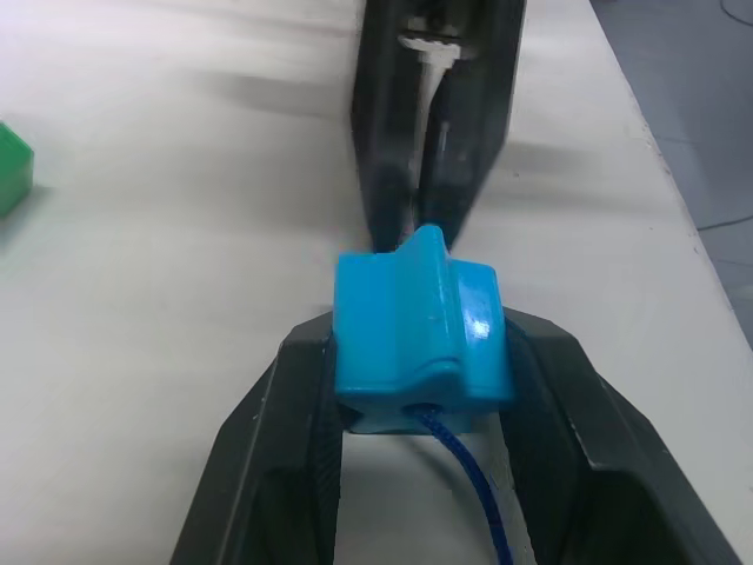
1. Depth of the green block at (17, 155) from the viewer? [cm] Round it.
11 centimeters
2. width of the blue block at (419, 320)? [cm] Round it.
3 centimeters
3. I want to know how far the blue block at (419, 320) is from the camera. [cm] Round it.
8 centimeters
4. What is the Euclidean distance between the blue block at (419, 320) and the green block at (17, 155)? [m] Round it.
0.10 meters
